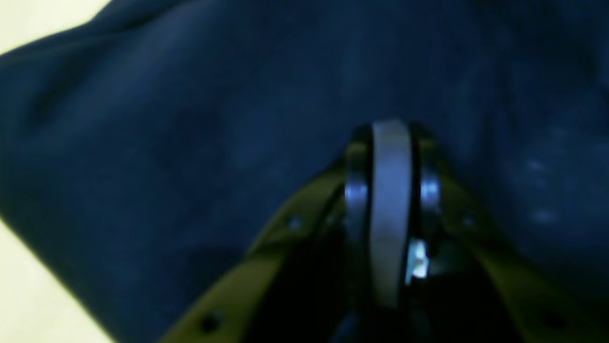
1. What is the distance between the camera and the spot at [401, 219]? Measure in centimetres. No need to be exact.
Roughly 9 centimetres.
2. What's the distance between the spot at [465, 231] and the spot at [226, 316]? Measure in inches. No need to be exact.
Roughly 2 inches.
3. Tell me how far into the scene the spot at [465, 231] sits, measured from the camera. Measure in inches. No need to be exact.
Roughly 3 inches.
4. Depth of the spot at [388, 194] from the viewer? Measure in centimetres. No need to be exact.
Roughly 9 centimetres.
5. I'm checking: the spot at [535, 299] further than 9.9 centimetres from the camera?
No.
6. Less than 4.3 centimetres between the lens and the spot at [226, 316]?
No.
